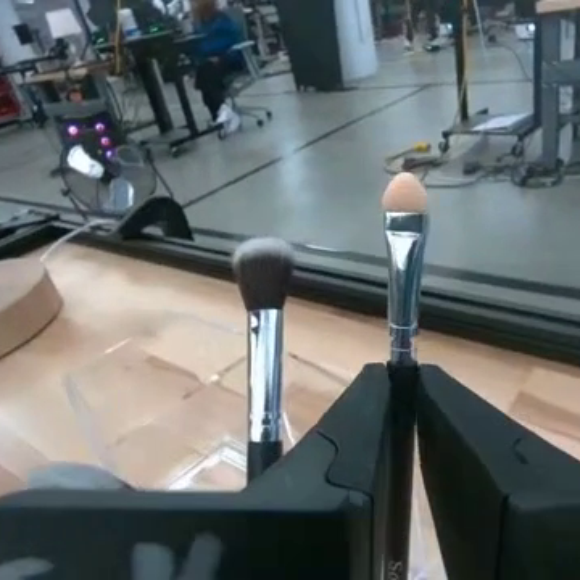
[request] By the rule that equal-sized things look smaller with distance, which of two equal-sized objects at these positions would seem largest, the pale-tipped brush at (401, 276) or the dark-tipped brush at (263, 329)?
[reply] the pale-tipped brush
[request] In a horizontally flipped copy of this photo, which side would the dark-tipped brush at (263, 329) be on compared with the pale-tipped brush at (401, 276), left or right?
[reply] right
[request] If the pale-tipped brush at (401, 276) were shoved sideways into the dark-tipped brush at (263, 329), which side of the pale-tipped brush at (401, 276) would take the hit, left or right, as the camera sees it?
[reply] left
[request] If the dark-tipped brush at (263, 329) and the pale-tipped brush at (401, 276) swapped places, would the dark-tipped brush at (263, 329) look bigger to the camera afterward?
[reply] yes
